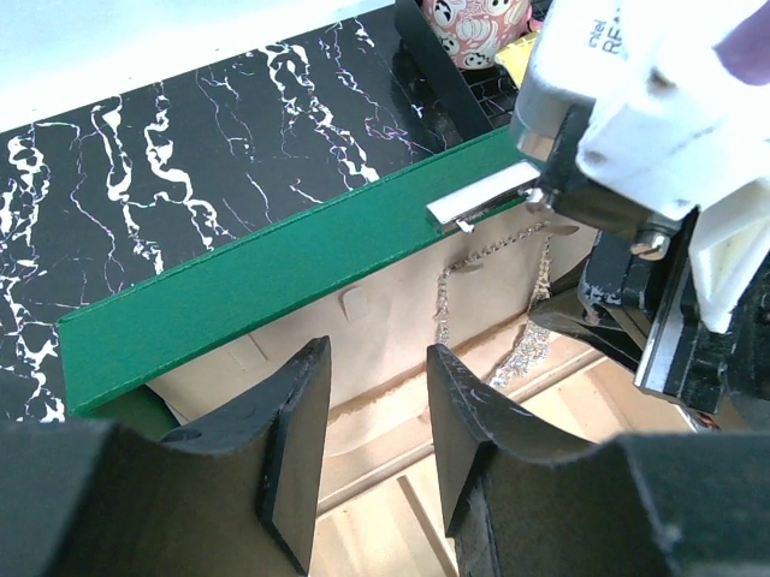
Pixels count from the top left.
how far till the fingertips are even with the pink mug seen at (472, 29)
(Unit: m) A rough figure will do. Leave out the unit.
0.31
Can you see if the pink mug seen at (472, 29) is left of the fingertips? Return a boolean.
false
